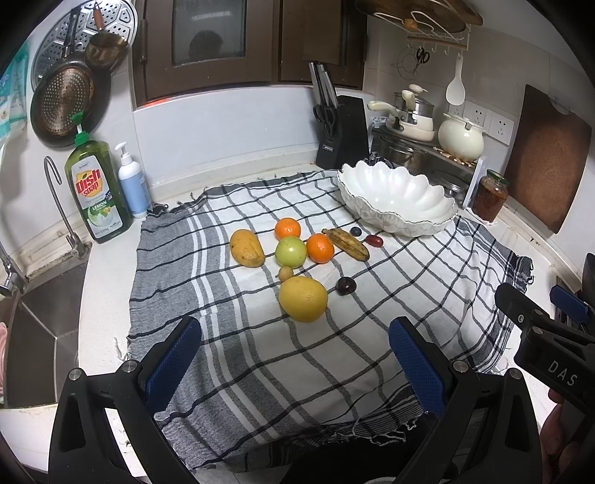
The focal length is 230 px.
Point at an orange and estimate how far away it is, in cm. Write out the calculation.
Location: (319, 246)
Edges: (320, 233), (320, 263)
Apparent size = 263 - 233 = 30 px
Actual size ≈ 4.6 cm
Distance = focal length × actual size / apparent size = 230 × 4.6 / 30 = 35.3 cm
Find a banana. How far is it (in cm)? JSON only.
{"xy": [339, 237], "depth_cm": 38.2}
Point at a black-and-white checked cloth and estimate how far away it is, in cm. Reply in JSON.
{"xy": [267, 378], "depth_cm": 22.7}
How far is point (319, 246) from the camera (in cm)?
34.2
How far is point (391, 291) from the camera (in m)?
0.323
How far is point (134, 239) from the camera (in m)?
0.400
